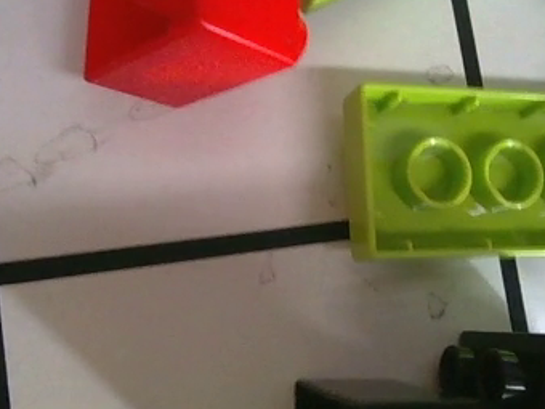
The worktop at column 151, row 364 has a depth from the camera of 11.0 centimeters.
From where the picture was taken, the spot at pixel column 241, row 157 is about 12.0 centimeters away.
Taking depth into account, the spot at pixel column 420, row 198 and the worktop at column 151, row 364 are 5.6 centimeters apart.
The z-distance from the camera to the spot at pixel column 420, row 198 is 11.3 centimeters.
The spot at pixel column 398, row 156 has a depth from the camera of 11.7 centimeters.
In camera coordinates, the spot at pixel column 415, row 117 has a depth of 12.0 centimeters.
